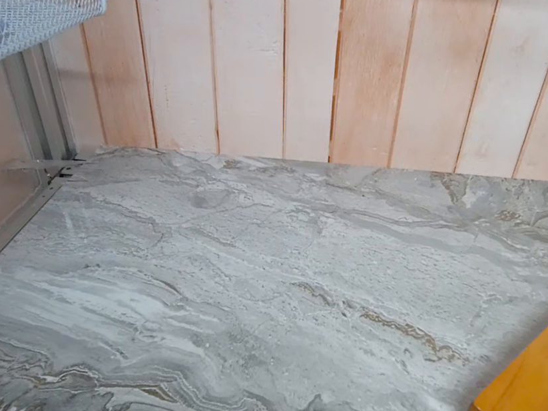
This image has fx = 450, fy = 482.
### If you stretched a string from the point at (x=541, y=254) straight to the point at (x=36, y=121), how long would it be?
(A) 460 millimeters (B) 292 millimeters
A

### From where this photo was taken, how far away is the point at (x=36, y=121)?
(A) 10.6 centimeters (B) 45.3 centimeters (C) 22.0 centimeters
B

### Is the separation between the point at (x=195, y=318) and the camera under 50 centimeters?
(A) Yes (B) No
A

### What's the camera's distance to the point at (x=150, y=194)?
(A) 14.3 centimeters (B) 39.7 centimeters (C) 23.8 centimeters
B

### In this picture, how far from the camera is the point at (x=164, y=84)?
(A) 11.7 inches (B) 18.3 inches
B

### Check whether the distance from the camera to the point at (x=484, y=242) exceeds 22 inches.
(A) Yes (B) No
B

